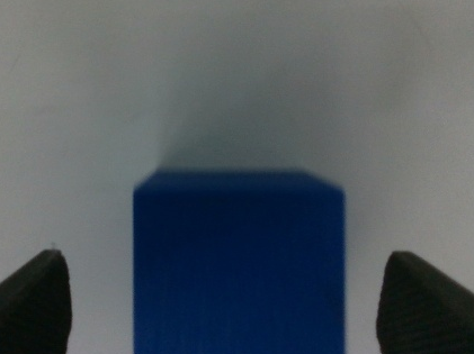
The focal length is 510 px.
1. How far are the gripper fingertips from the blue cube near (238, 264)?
Estimated at 11 mm.
